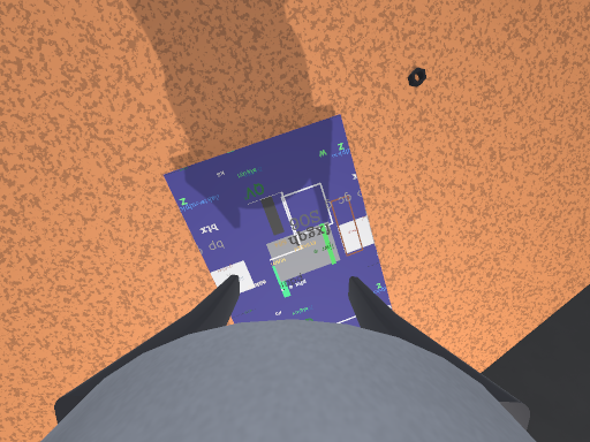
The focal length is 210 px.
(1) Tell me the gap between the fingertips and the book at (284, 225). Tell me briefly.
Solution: roughly 2.7 inches
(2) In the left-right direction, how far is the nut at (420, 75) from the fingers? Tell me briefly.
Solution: Maybe 4.6 inches to the right.
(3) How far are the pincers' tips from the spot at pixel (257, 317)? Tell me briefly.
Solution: About 3.7 inches from the spot at pixel (257, 317).
